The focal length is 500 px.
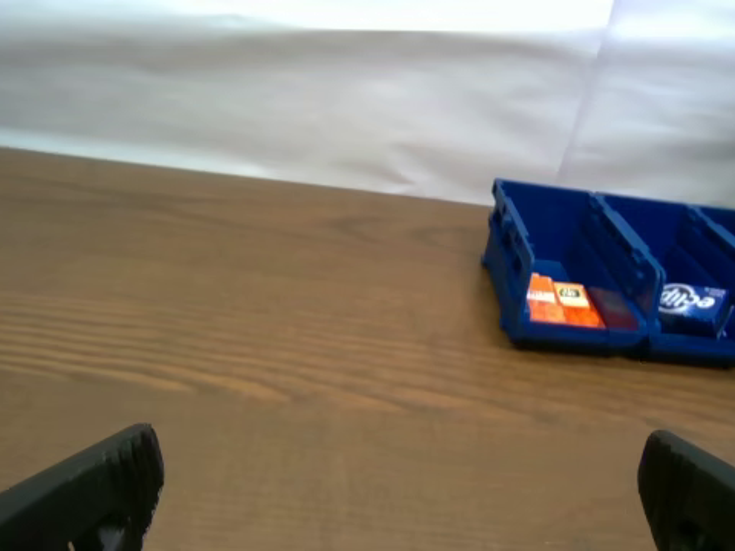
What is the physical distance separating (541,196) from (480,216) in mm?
126

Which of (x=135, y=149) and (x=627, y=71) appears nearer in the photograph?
(x=627, y=71)

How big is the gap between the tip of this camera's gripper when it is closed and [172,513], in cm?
20.6

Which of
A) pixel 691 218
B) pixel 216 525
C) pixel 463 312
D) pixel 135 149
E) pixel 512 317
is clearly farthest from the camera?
pixel 135 149

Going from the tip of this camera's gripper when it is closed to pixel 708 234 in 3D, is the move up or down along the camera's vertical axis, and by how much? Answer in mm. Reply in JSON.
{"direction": "up", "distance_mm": 72}

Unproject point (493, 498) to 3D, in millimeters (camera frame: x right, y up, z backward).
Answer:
(72, -126, -276)

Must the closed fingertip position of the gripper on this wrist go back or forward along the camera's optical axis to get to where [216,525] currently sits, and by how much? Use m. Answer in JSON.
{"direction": "forward", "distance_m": 0.154}

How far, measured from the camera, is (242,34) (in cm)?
52.0

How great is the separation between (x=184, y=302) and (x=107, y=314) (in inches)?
2.12

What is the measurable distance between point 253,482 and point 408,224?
0.35 meters

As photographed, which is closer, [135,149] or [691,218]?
[691,218]

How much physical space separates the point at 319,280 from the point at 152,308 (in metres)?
0.14

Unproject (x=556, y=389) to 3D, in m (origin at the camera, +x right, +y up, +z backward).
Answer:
(0.138, -0.083, -0.354)

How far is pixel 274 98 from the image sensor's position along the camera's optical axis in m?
0.55

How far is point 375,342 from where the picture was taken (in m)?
0.38

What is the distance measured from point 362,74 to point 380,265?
21.5cm

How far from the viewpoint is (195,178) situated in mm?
594

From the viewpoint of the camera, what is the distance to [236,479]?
272 millimetres

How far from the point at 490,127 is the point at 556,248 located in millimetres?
160

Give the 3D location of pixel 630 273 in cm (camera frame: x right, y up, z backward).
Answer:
(20.5, 0.2, -37.7)

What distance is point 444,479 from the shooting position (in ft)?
0.93

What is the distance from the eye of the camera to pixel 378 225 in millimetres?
544

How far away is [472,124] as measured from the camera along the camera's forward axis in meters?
0.55

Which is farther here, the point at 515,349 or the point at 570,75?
the point at 570,75

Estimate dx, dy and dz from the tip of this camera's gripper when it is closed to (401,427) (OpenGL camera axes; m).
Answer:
(0.017, -0.060, -0.217)

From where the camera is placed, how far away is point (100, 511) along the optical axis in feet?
0.28

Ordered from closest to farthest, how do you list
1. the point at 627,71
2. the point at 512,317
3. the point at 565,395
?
the point at 565,395
the point at 512,317
the point at 627,71
